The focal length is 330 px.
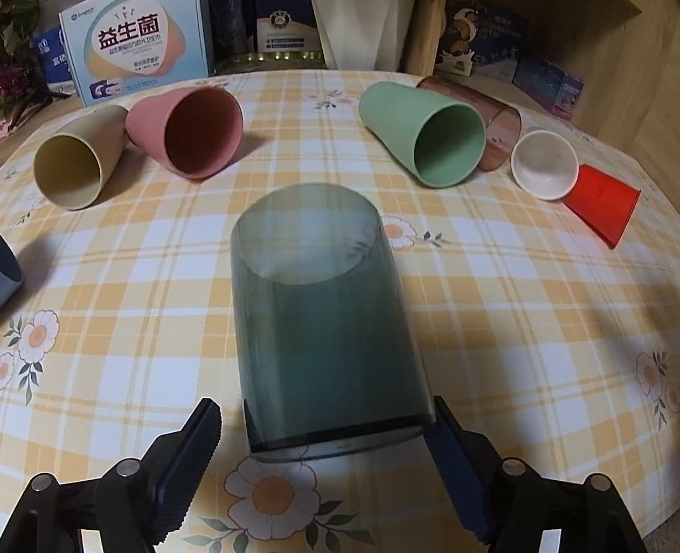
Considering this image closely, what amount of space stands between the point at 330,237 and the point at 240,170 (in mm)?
172

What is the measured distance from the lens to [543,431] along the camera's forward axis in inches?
5.30

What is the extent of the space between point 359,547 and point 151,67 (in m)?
0.689

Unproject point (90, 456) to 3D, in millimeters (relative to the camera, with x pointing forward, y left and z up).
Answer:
(106, 118, -82)

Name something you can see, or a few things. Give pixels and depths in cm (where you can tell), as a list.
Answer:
- clear teal cup [322,326]
- checked tablecloth [510,299]: 18.6 cm

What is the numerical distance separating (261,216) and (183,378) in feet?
0.280

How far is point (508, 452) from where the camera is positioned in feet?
0.420

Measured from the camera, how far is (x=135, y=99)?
376 millimetres

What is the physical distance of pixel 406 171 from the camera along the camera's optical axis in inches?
10.27

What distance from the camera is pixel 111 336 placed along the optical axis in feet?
0.484

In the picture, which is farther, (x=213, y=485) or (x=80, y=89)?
(x=80, y=89)

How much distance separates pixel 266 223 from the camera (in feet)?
0.377

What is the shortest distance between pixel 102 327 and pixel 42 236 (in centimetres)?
13.8

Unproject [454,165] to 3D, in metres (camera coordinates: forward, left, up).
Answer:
(0.254, -0.095, 0.093)

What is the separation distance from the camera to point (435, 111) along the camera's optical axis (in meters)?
0.197

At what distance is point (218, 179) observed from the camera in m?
0.237

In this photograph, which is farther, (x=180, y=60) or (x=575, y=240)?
(x=180, y=60)

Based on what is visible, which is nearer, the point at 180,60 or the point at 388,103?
the point at 388,103
